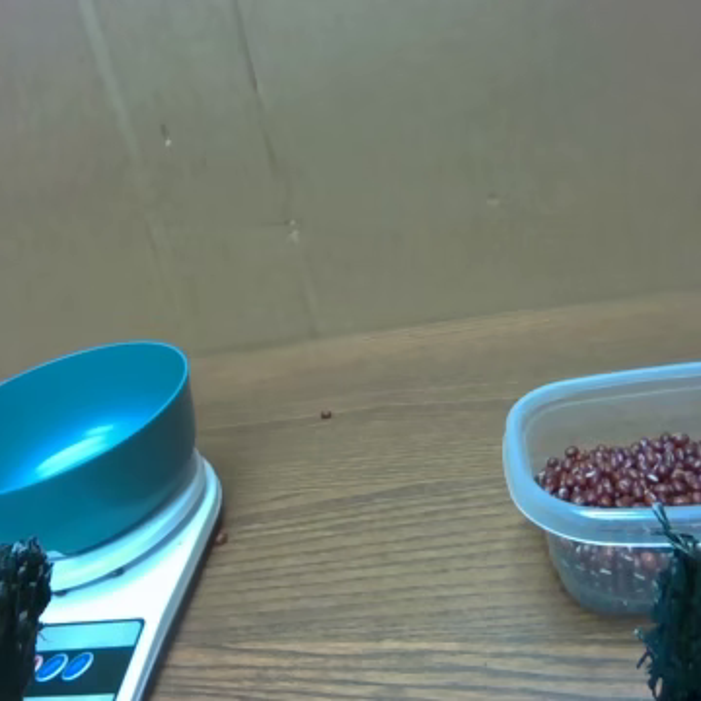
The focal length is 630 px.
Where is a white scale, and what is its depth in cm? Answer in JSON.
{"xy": [121, 583], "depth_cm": 34.9}
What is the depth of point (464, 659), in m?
0.289
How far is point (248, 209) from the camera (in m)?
0.613
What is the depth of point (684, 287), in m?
0.577
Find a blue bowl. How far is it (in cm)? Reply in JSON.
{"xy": [74, 431], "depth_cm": 45.4}
